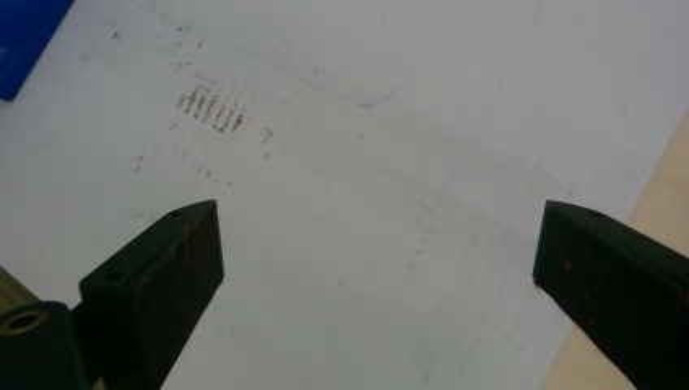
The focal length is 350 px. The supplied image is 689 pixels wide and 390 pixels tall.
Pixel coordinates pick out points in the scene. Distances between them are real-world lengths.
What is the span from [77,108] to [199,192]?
20.3cm

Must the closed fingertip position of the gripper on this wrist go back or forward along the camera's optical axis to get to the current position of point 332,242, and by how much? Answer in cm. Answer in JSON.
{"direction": "forward", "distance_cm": 23.5}

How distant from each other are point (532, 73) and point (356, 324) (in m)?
0.293

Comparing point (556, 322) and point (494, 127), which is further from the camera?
point (494, 127)

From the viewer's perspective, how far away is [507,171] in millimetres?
329

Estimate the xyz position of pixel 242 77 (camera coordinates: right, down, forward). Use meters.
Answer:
(-0.113, -0.131, 0.394)

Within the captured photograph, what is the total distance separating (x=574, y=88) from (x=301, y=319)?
0.339 m

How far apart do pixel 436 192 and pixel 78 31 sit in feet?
1.592

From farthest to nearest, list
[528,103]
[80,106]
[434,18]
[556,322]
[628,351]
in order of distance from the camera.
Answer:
[80,106] > [434,18] > [528,103] > [556,322] > [628,351]

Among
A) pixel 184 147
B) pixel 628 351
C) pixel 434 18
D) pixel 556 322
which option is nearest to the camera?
pixel 628 351

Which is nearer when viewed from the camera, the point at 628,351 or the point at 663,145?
the point at 628,351

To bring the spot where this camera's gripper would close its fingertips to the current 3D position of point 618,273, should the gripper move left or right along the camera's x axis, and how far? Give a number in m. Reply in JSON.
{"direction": "right", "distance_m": 0.047}

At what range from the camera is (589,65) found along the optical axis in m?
0.331

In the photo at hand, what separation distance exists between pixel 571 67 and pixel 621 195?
12.8 cm

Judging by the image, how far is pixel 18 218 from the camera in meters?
0.413

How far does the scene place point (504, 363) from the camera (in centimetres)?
30.3

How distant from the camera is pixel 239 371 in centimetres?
34.2

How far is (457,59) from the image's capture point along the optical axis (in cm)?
35.5

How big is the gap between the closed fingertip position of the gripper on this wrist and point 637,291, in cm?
6.7

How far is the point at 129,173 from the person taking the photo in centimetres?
39.9

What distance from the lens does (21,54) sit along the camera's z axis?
1.415ft

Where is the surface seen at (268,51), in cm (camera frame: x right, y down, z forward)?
(-8.4, -16.0, 39.4)

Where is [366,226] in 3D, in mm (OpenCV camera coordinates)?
(22, 31, 344)

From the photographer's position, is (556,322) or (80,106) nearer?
(556,322)

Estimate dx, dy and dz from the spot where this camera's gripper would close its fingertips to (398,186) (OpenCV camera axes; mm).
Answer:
(45, -15, 232)

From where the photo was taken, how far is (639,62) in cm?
32.4

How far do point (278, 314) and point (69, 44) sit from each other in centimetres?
43.2
